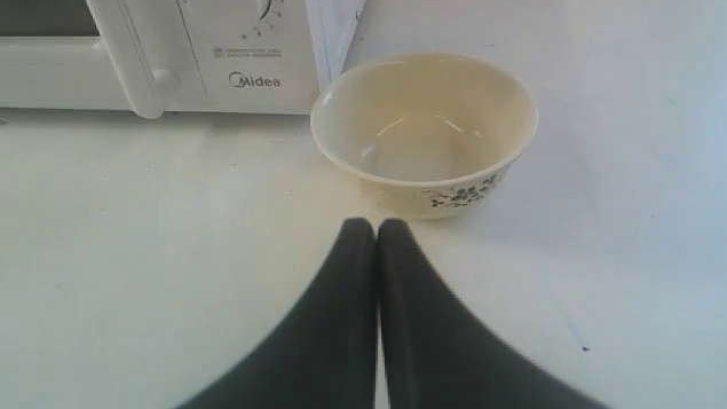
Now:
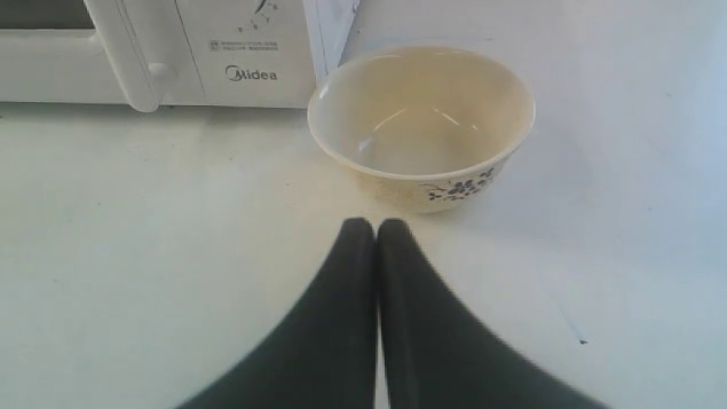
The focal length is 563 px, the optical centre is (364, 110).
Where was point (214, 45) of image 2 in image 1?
[218, 52]
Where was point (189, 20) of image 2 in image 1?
[193, 27]
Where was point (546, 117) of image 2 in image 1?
[549, 124]
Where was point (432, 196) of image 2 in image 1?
[434, 203]
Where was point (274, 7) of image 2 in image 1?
[277, 14]
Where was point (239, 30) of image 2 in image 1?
[243, 37]
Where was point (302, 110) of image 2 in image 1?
[305, 116]
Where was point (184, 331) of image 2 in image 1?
[188, 337]
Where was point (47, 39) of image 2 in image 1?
[52, 46]
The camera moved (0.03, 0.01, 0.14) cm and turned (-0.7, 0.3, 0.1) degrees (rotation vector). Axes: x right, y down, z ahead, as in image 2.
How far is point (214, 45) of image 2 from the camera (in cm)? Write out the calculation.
Same point in image 1: (218, 52)
Lens distortion: small
Corrected for the turn = (218, 52) rotated by (0.7, -0.3, -0.1) degrees = (215, 45)
Shift in x = 215 - 214 = 1 px, too small to triangulate
Depth ≈ 36.4 cm
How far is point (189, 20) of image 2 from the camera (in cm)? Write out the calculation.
Same point in image 1: (193, 27)
Lens distortion: small
Corrected for the turn = (193, 27) rotated by (0.7, -0.3, -0.1) degrees = (189, 20)
Shift in x = 189 - 189 = 0 px, too small to triangulate
Depth ≈ 35.4 cm
